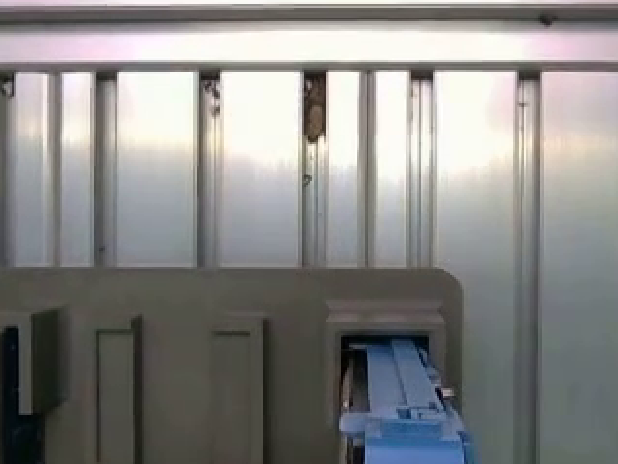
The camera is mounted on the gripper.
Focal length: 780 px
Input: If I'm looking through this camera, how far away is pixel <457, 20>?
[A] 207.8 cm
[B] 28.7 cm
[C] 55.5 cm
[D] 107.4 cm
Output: [B]
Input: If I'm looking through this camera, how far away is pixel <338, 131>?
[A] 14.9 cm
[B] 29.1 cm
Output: [B]
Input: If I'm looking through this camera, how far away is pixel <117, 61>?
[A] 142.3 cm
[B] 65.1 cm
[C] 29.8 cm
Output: [C]
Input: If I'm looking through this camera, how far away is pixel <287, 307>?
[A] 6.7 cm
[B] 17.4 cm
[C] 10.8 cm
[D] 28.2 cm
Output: [D]
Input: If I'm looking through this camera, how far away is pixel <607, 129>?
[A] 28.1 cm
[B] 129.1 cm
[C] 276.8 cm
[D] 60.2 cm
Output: [A]
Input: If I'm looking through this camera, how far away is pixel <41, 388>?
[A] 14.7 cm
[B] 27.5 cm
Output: [B]
